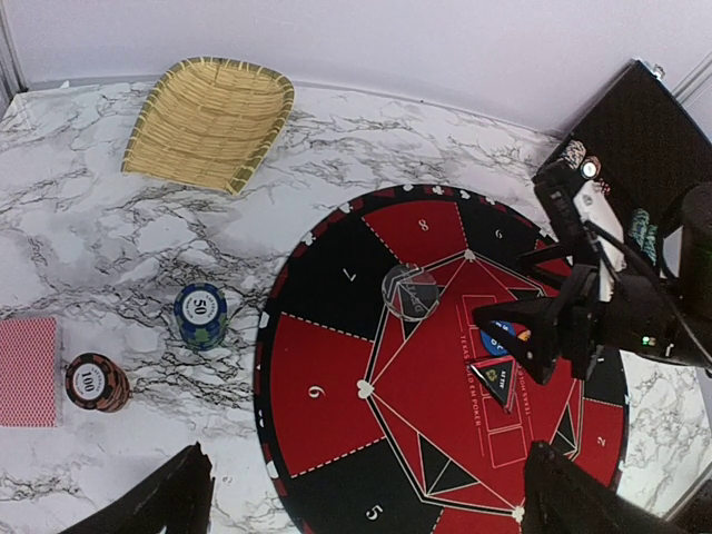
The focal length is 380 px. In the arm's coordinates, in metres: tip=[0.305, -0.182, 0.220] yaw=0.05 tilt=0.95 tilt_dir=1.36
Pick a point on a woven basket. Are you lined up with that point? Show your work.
Woven basket: at (209, 122)
Where the gripper would land if lowered straight down: (280, 457)
Offset right in the picture ≈ -0.116 m
Offset up in the picture ≈ 0.343 m
Picture right, in the arm's axes = (cos(yaw), sin(yaw)) = (cos(0.05), sin(0.05)) = (0.999, 0.050)
Picture up, in the arm's axes = (-sin(yaw), cos(yaw)) = (-0.050, 0.999)
Move = offset right * picture right + offset up * picture up = -0.116 * (0.999, 0.050) + 0.343 * (-0.050, 0.999) = (-0.133, 0.337) m
Goal = tip + move = (0.305, -0.182) + (-0.133, 0.337) = (0.172, 0.155) m
Distance to move = sqrt((-0.133)^2 + 0.337^2) = 0.362 m
Lined up (within 0.02 m)? 0.362 >= 0.02, so no
